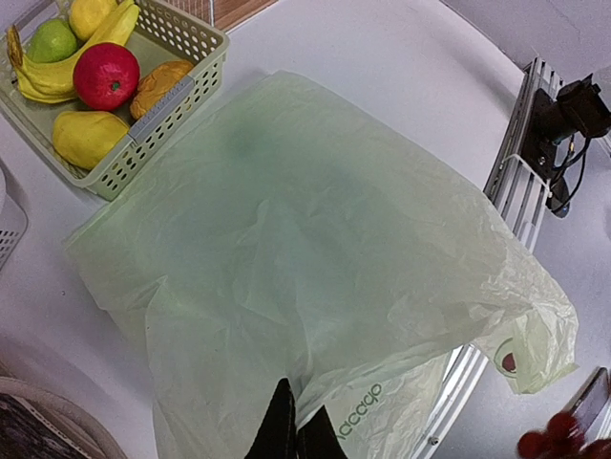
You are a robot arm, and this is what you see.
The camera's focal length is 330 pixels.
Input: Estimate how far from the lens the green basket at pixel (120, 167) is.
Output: 27.9 cm
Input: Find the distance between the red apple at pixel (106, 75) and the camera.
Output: 26.4 cm
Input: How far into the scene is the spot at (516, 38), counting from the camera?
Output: 48.2 cm
